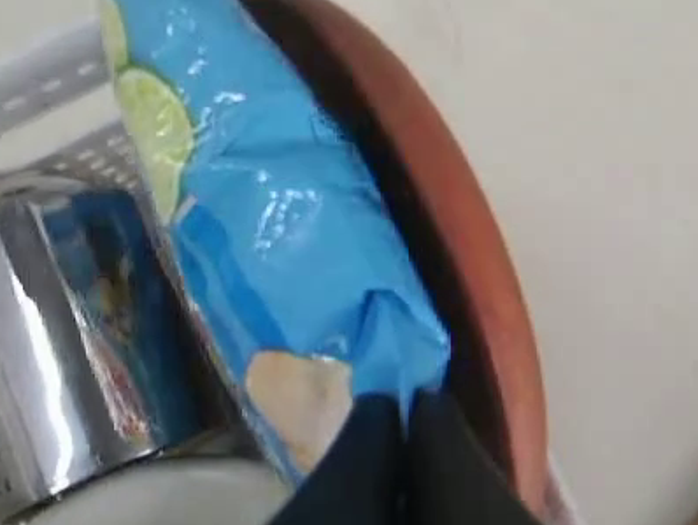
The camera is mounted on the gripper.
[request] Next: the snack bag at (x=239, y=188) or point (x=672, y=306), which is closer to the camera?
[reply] The nearer one is the snack bag at (x=239, y=188).
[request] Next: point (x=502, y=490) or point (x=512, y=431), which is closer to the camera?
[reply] The nearer one is point (x=502, y=490).
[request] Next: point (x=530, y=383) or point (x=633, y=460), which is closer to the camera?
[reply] The nearer one is point (x=530, y=383).
